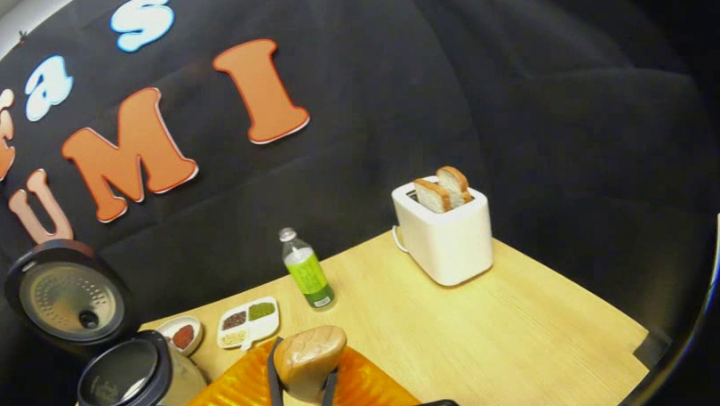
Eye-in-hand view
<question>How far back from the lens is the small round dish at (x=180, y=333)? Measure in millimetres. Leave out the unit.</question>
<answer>560</answer>
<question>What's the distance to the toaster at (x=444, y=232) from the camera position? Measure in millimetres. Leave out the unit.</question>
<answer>452</answer>
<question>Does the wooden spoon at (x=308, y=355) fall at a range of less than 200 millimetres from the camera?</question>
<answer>Yes.</answer>
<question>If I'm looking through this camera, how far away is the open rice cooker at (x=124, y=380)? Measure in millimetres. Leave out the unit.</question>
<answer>302</answer>
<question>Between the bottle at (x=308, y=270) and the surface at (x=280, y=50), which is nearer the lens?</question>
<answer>bottle at (x=308, y=270)</answer>
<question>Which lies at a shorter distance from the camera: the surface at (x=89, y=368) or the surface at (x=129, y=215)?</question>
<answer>surface at (x=89, y=368)</answer>
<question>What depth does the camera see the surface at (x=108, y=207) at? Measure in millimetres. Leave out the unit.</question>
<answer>561</answer>
